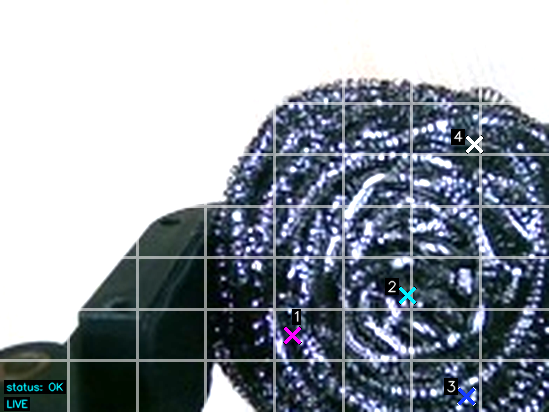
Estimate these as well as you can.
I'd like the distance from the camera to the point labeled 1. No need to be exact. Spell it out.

Three inches.

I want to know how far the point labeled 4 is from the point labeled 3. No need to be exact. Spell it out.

One inch.

